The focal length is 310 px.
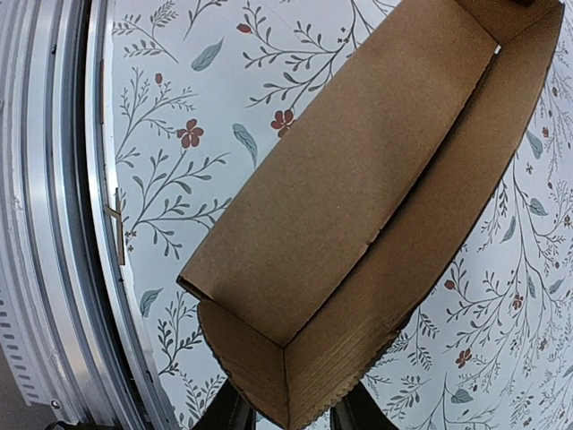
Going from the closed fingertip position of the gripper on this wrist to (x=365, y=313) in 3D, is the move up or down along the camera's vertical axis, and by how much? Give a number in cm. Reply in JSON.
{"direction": "up", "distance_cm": 2.2}

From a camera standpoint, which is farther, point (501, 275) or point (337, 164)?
point (501, 275)

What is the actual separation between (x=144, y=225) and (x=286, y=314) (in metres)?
0.133

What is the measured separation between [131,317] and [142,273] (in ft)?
0.182

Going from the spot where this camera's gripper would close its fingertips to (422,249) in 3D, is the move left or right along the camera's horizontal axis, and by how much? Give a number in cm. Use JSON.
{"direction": "right", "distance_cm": 3.9}

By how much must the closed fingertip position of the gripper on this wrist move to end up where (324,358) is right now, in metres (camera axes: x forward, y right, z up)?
(-0.008, 0.010, 0.009)

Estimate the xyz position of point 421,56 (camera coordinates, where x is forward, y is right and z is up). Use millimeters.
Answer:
(105, 54, 64)

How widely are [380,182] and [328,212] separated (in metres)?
0.023

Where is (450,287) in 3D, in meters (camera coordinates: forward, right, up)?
(0.217, 0.130, -0.059)

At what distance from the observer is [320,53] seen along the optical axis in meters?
0.196

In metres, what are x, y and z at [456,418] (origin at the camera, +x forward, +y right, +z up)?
(0.230, 0.171, -0.209)

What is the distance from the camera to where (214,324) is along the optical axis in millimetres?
93

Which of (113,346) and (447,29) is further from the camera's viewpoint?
(113,346)

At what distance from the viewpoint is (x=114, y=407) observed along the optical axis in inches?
7.91

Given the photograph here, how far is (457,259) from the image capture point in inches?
8.49

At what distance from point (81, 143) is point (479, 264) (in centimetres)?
34.1

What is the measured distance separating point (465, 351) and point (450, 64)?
238 millimetres

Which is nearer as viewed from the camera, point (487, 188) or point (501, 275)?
point (487, 188)

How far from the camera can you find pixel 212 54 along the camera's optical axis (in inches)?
7.48

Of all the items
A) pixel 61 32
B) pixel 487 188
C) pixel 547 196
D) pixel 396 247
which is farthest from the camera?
pixel 547 196

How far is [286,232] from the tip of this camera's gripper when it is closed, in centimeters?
4.8

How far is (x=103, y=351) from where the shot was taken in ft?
0.653

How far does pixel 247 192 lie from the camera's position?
0.342 ft

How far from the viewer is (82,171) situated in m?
0.206

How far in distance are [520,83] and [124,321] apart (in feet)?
0.951

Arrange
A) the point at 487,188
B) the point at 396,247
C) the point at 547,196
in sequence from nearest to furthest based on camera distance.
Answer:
1. the point at 487,188
2. the point at 396,247
3. the point at 547,196

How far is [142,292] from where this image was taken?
196 mm
